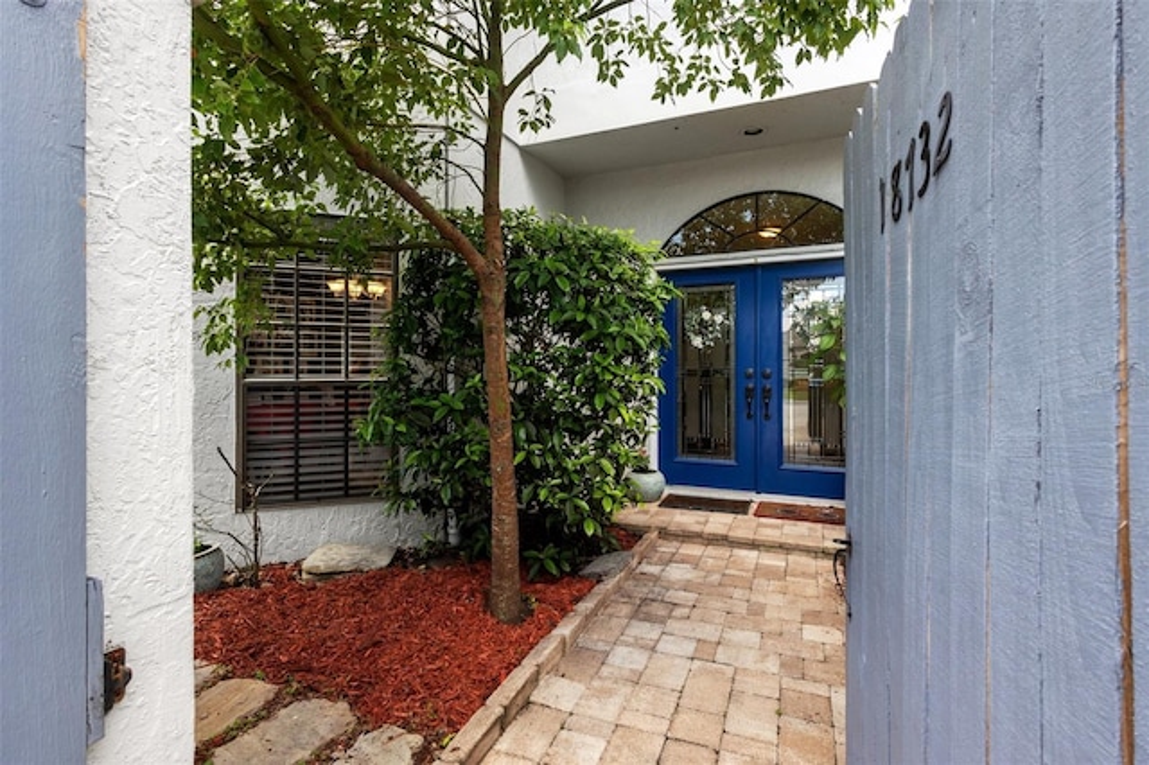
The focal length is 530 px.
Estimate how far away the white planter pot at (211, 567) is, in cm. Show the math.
Edges: (209, 545), (209, 592)
Physical size ≈ 26.7 cm
Apparent size = 592 − 545 = 47 px
Distance = focal length × physical size / apparent size = 530 × 26.7 / 47 = 301.1 cm
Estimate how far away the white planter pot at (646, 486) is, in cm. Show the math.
Edges: (628, 483), (666, 483)
Physical size ≈ 34.7 cm
Apparent size = 666 − 628 = 38 px
Distance = focal length × physical size / apparent size = 530 × 34.7 / 38 = 484.0 cm
